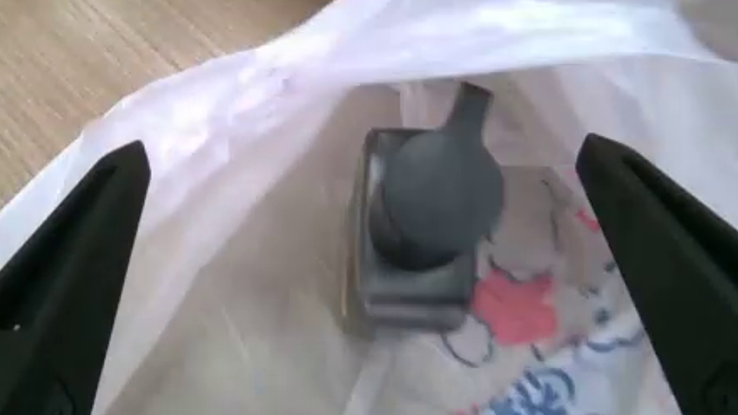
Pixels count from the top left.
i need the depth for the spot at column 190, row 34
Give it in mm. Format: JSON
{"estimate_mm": 222}
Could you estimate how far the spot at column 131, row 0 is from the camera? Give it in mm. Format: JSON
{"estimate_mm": 223}
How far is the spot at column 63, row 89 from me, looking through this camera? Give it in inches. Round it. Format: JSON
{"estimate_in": 8}
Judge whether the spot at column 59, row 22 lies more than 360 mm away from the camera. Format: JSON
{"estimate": false}
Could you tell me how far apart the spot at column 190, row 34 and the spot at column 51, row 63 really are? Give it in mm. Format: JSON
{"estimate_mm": 59}
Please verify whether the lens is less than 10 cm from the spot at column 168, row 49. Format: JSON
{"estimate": false}
